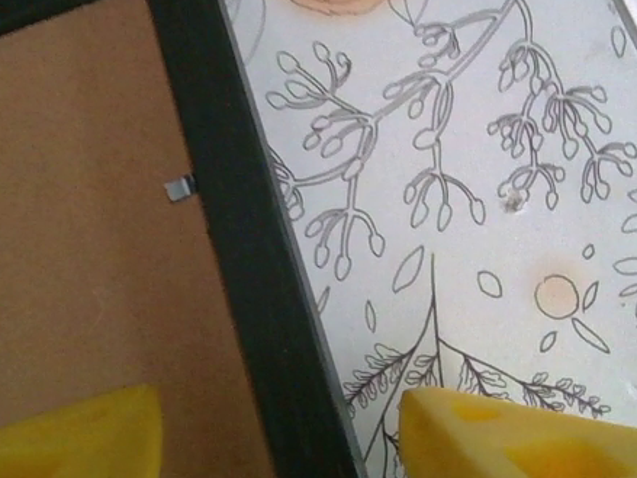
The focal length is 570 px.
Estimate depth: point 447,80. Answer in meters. 0.128 m.
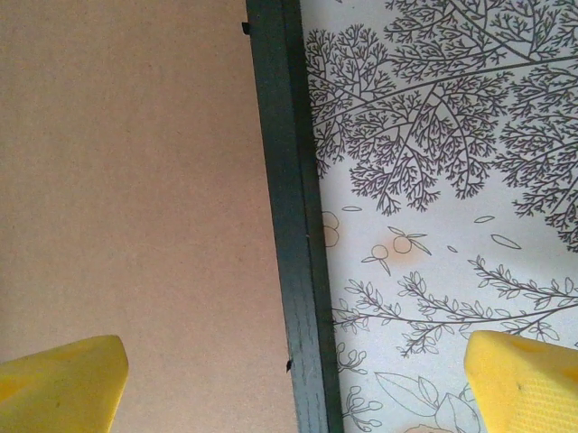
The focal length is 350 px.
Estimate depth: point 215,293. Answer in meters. 0.170 m.
